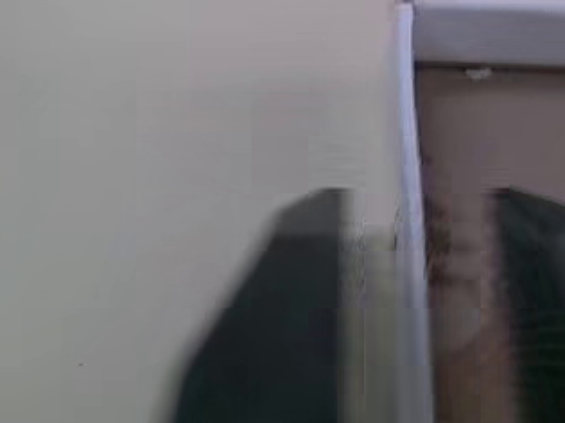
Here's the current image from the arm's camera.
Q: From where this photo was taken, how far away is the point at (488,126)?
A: approximately 4.8 inches
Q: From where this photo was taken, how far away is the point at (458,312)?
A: approximately 4.3 inches
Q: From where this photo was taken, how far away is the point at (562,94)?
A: approximately 5.0 inches
